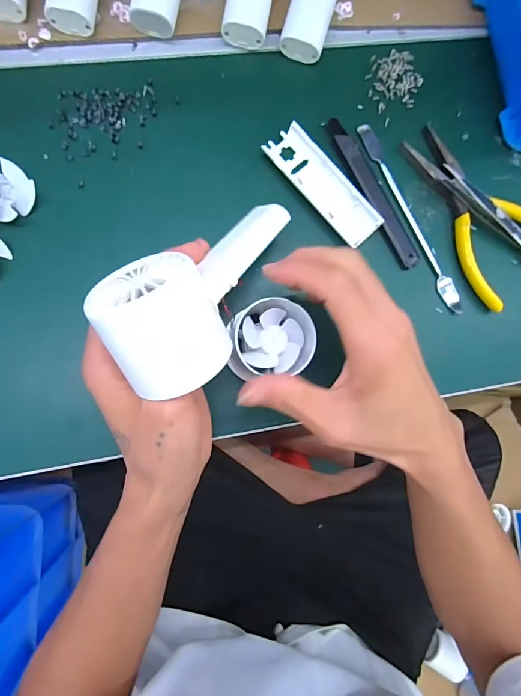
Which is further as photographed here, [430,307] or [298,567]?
[298,567]

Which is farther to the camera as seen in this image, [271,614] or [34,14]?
[271,614]

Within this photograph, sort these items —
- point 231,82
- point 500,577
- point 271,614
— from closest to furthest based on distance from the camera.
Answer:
point 500,577 → point 231,82 → point 271,614

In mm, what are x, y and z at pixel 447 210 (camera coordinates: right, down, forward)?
(151, -111, 321)

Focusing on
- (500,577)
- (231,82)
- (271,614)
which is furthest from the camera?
(271,614)

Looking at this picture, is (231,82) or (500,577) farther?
(231,82)

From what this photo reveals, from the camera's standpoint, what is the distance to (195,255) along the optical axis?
226 millimetres

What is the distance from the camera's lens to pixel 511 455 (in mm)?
779

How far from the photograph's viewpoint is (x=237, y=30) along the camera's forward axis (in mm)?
302

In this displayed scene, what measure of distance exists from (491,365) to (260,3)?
0.335m

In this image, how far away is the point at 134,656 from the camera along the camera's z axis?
27.7cm

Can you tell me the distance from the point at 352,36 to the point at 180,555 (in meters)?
0.561

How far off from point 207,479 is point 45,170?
378mm

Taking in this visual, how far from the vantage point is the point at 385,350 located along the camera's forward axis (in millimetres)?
209

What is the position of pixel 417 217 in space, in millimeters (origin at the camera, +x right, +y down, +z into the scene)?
(126, -104, 318)

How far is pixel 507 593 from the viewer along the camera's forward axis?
0.930 feet

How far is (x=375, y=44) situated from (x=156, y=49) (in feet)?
0.589

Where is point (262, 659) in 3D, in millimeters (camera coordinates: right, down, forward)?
(2, 241, 306)

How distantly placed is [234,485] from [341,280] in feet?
1.241

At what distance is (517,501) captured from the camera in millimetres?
765

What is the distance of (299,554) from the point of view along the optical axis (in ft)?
1.623

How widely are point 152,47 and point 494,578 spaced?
0.472 metres

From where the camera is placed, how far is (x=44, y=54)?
11.72 inches
